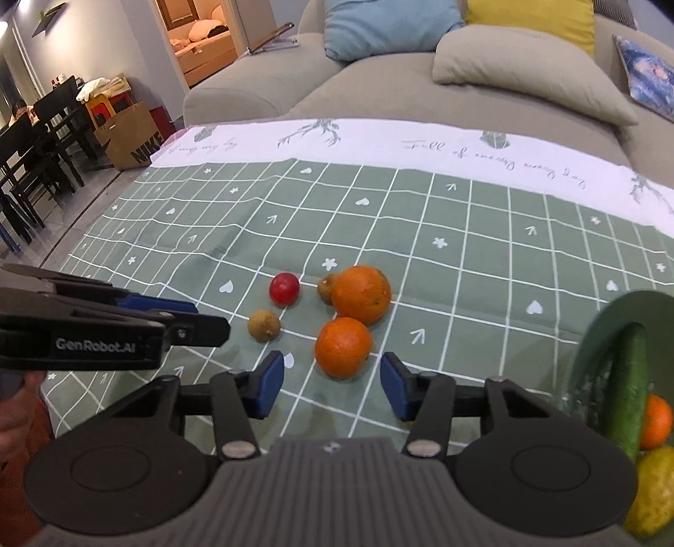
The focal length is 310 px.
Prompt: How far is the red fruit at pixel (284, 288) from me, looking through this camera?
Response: 26.7 cm.

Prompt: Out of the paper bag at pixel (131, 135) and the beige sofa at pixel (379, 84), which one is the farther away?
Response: The paper bag.

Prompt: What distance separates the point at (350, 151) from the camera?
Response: 41.8 cm.

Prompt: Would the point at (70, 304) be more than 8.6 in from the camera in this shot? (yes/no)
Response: No.

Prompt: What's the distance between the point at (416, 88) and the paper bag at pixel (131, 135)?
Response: 167.0 cm.

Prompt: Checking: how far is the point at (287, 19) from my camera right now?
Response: 106.5 cm.

